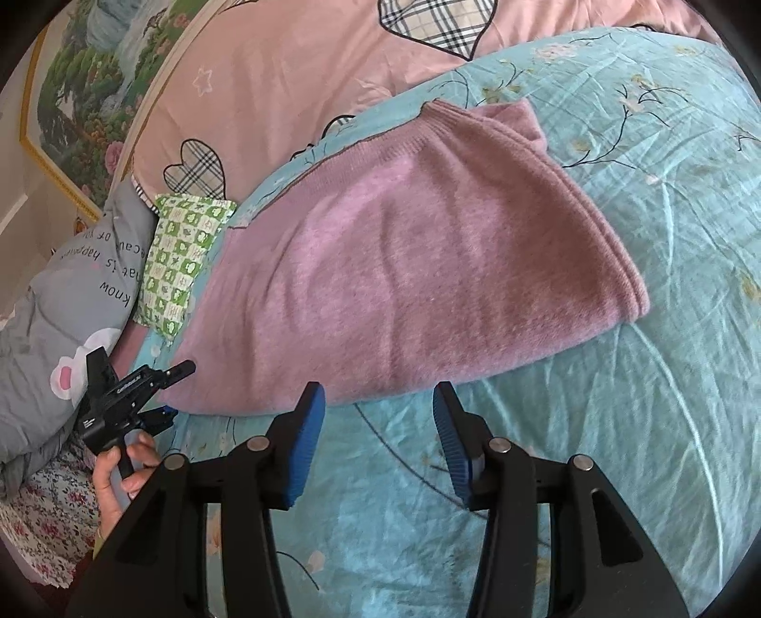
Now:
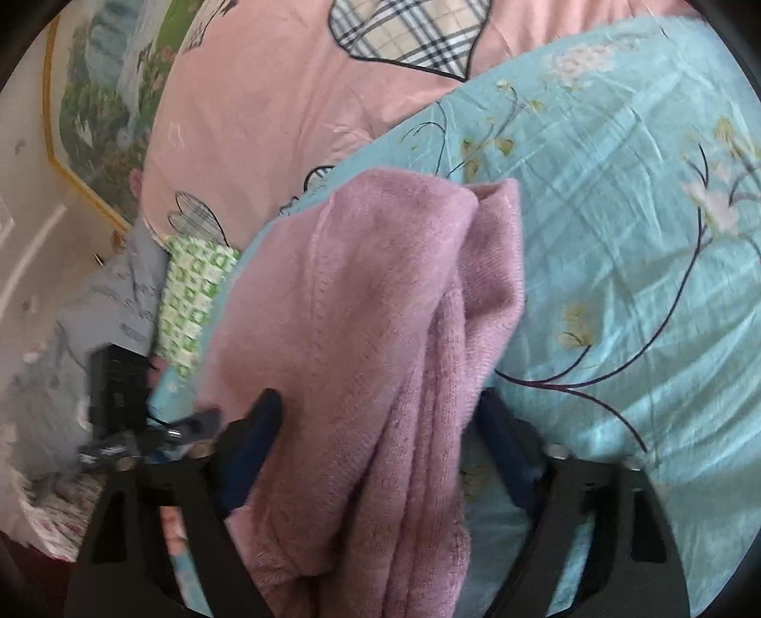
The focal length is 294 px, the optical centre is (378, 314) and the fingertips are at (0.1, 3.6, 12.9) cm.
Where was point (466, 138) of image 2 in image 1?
[485, 87]
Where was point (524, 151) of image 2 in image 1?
[528, 90]
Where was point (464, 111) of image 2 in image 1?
[478, 74]
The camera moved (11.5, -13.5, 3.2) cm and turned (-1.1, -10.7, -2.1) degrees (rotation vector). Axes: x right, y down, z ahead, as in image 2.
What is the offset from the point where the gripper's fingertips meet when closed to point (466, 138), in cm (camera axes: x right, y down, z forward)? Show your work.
Same point in image 1: (485, 87)
Lens distortion: too large to triangulate
Depth ≈ 18.8 cm
Right of the camera ≈ 6.8 cm
Down from the camera ≈ -13.4 cm
From the fingertips = (right, down, depth) - fingertips = (6.8, -13.4, 18.8) - (0.1, 3.6, 12.9) = (6.7, -17.0, 5.9) cm
Would the fingertips close on that exact spot? no
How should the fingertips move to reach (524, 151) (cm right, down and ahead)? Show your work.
Same point in image 1: (528, 90)
Lens distortion: too large to triangulate
Depth ≈ 13.8 cm
Right of the camera ≈ 8.7 cm
Down from the camera ≈ -9.6 cm
From the fingertips = (right, down, depth) - fingertips = (8.7, -9.6, 13.8) - (0.1, 3.6, 12.9) = (8.6, -13.2, 0.9) cm
Would the fingertips close on that exact spot? no
